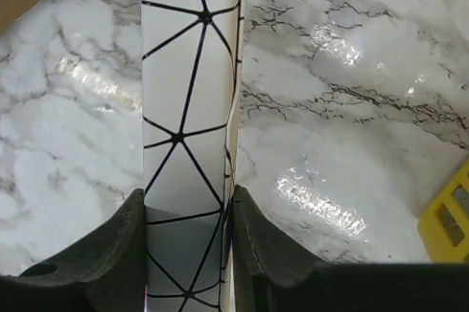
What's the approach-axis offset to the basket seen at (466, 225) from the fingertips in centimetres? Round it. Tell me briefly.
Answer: 1 centimeter in the pointing direction.
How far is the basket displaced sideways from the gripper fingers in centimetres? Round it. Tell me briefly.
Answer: 14 centimeters right or so.
